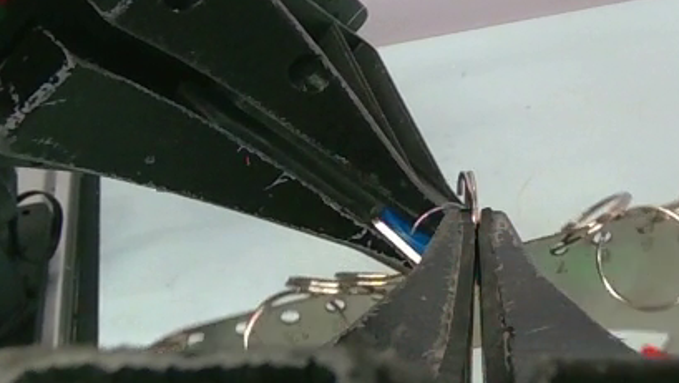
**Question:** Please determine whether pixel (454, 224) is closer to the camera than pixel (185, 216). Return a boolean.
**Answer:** True

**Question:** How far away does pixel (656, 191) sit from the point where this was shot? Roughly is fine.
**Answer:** 53 cm

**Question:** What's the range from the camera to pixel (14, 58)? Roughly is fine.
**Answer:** 13 cm

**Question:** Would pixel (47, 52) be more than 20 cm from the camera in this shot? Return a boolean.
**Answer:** False

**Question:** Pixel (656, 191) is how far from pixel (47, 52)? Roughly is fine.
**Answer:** 50 cm

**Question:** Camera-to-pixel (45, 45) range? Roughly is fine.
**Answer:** 13 cm

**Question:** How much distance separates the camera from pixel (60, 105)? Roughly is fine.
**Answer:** 13 cm

